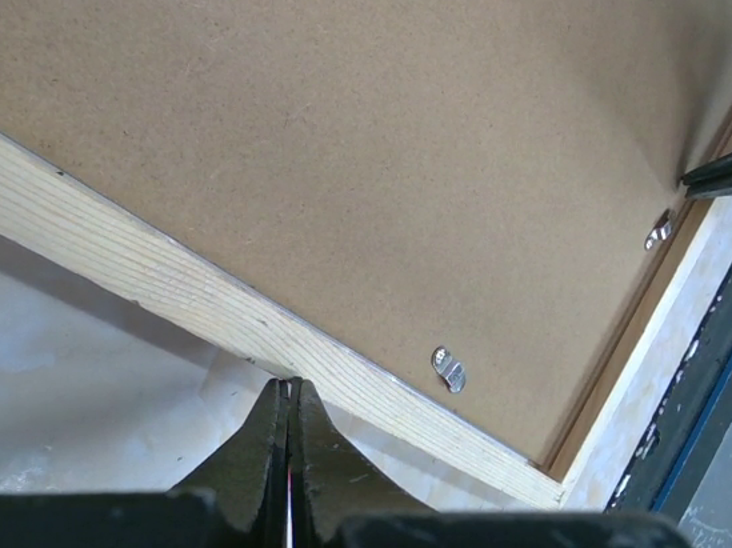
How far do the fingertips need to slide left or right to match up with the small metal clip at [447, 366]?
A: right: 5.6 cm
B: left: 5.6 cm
A

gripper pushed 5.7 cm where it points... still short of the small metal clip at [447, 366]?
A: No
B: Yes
A

